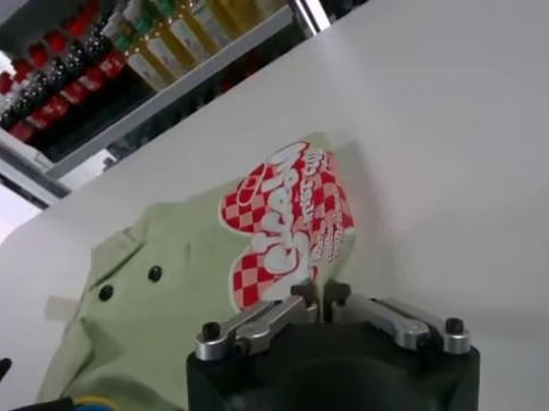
In camera coordinates, the graphic seen at <292, 219> has a depth of 24.9cm.
Of the spot at <375, 267> and the spot at <95, 351>, the more distant from the viewpoint is the spot at <95, 351>.
The camera is separated from the shirt seen at <163, 307> by 28.9cm.
From the lens, the spot at <24, 177> is about 132.1cm away.
The spot at <237, 199> appears at a camera distance of 29.5cm.
